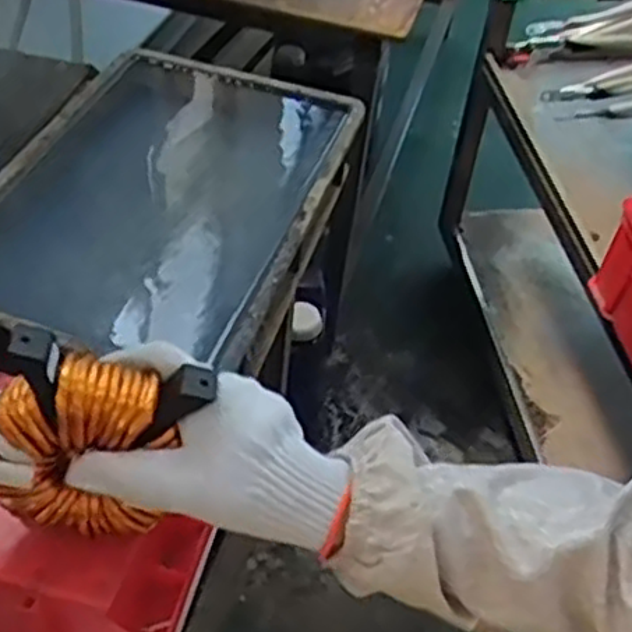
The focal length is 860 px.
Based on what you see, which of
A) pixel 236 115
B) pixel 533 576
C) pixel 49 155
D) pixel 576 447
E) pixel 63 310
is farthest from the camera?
pixel 576 447

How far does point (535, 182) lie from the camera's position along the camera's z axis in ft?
4.963

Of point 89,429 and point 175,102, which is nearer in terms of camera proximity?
point 89,429

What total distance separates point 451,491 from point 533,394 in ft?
4.098

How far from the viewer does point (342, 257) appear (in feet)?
6.180

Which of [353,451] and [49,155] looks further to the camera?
[49,155]

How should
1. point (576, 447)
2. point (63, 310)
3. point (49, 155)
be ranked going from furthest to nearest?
point (576, 447) > point (49, 155) > point (63, 310)

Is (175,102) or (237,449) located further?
(175,102)

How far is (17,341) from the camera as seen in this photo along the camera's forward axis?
0.413 m

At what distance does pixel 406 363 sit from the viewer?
1.794 meters

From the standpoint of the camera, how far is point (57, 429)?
42.6cm

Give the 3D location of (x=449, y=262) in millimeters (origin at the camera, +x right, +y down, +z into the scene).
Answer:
(305, -121, 1958)

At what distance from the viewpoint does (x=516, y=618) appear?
42.8 cm

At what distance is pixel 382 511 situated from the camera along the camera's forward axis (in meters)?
0.428

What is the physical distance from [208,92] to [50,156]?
211 millimetres

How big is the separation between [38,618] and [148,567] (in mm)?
72

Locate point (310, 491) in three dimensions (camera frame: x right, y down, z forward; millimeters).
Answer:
(-3, 89, 437)

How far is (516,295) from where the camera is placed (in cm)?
181.9

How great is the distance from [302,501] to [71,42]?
114.6 centimetres

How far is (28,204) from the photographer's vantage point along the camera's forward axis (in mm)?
823

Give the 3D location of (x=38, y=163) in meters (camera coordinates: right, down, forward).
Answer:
(-0.277, -0.152, 0.848)

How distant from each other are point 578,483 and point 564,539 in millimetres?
46

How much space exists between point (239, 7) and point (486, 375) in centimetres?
84.8
